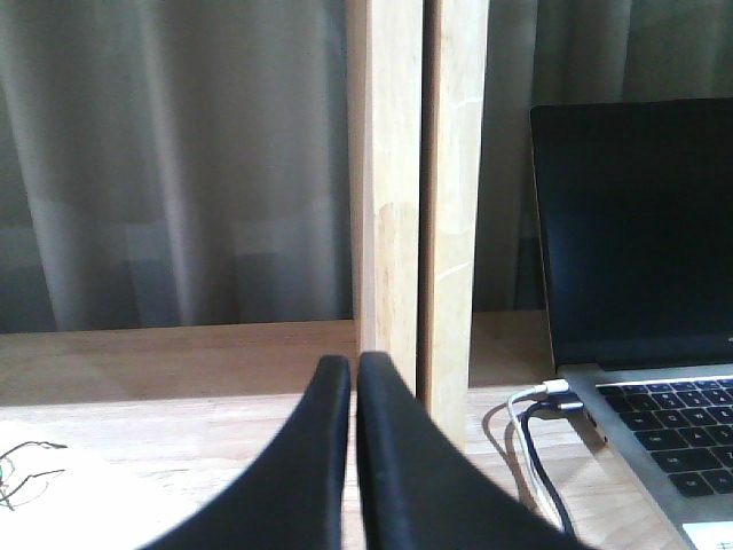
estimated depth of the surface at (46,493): 0.353 meters
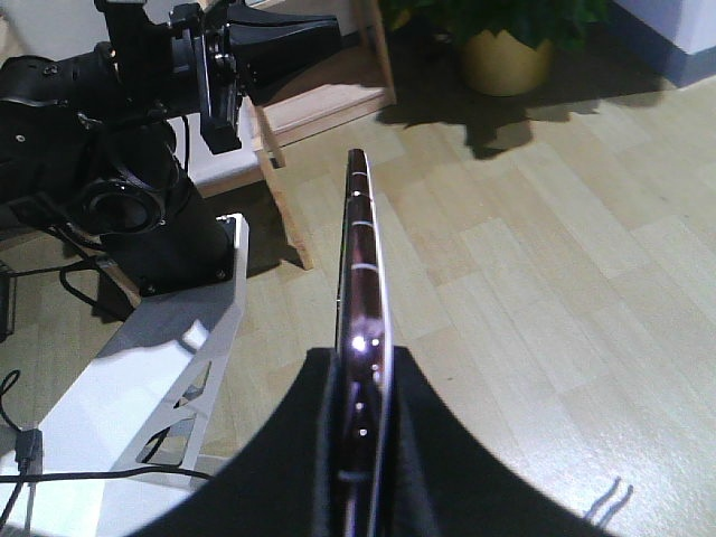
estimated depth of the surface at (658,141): 1.559 meters
